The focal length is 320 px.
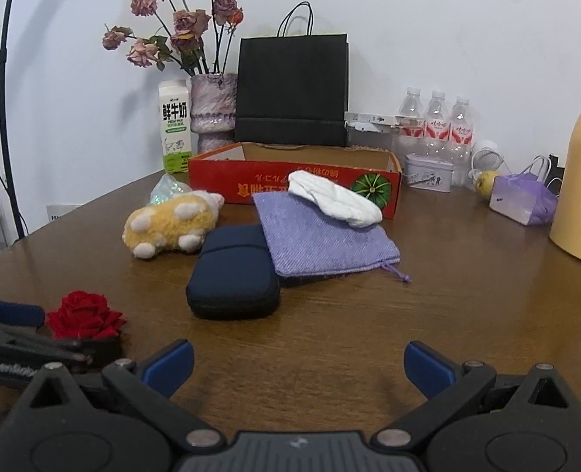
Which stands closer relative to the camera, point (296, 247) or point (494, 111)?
point (296, 247)

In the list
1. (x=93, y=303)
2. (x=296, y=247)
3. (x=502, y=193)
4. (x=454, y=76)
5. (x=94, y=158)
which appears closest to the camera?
(x=93, y=303)

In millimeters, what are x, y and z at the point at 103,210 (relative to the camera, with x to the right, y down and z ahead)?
(-332, -53, 508)

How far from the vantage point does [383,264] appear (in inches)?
12.71

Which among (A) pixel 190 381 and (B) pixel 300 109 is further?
(B) pixel 300 109

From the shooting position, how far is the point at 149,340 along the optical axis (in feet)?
0.704

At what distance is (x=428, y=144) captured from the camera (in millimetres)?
699

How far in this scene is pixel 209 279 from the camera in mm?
243

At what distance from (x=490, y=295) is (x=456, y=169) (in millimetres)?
524

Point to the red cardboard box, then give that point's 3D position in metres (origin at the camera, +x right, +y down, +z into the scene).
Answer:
[230,178], at (-0.092, -0.089, 0.490)

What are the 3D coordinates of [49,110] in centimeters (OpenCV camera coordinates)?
(-96.0, -52.9, 96.2)

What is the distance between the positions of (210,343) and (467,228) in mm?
409

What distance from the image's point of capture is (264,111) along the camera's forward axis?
70.8cm

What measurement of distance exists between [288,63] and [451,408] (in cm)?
73.4

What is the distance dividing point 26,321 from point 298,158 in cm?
58.8

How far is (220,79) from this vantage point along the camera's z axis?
68.8 cm

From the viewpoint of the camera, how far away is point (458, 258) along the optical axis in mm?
349

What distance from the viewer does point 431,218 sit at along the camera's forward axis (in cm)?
47.8
